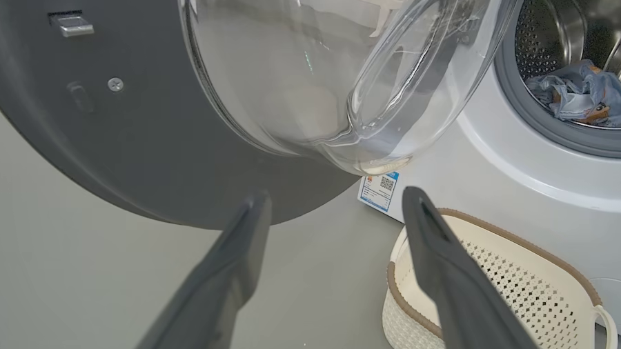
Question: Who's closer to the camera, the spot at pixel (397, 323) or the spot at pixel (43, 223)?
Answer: The spot at pixel (397, 323)

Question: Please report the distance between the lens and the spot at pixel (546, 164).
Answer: Approximately 18.6 in

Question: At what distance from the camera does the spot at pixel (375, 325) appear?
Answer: Approximately 21.2 in

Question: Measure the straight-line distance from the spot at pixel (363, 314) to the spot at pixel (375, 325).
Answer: Approximately 0.9 in

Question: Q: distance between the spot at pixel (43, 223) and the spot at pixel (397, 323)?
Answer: Approximately 24.3 in

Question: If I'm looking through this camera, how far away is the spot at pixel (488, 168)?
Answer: Approximately 20.2 in

